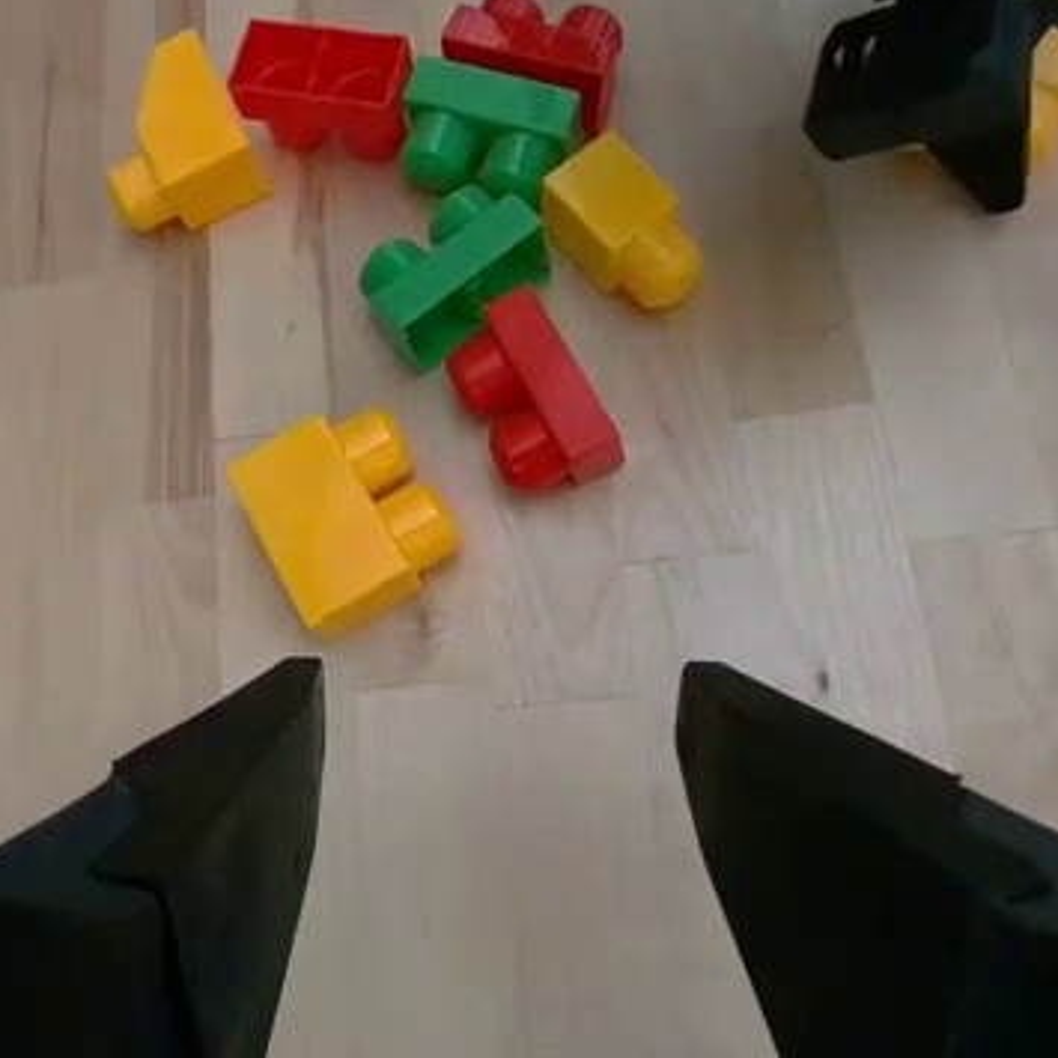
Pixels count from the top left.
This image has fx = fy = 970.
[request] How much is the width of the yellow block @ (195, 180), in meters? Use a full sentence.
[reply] The yellow block @ (195, 180) has a width of 0.053 m.
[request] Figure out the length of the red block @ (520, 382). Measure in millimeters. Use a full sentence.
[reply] The span of the red block @ (520, 382) along its longest direction is 62 mm.
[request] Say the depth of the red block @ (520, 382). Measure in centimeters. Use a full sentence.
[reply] Along the camera's viewing axis, the red block @ (520, 382) is 32.2 cm out.
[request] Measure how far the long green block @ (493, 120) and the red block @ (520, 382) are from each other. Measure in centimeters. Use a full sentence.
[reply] From the long green block @ (493, 120) to the red block @ (520, 382) it is 10.0 cm.
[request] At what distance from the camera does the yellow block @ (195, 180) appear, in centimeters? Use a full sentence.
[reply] From the viewpoint of this photo, the yellow block @ (195, 180) is 36.2 cm away.
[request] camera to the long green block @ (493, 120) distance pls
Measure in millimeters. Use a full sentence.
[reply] In this image, the depth of the long green block @ (493, 120) is roughly 344 mm.
